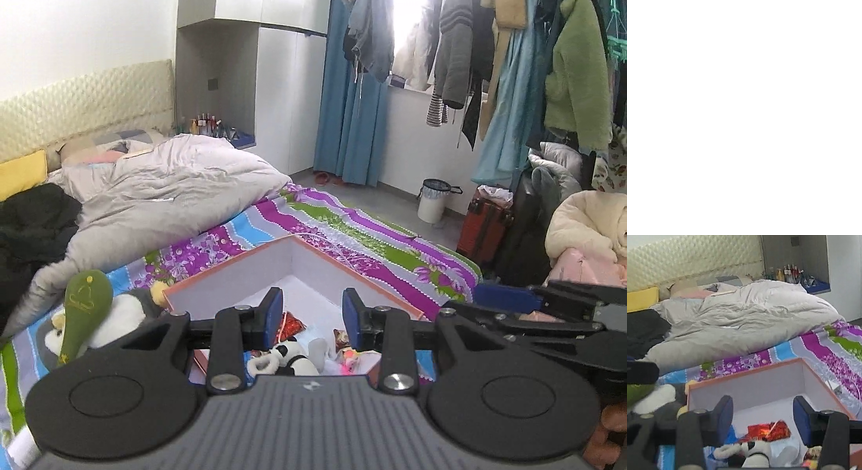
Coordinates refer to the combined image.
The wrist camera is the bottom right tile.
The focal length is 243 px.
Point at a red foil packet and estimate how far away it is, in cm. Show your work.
Location: (768, 430)
Edge pixels: (745, 436), (789, 429)
Apparent size = sqrt((789 - 745)^2 + (436 - 429)^2) = 45 px
Actual size: about 10.4 cm
Depth = focal length * actual size / apparent size = 243 * 10.4 / 45 = 56.2 cm
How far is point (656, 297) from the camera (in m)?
1.805
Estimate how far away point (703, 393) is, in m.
0.606
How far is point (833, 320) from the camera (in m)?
1.093
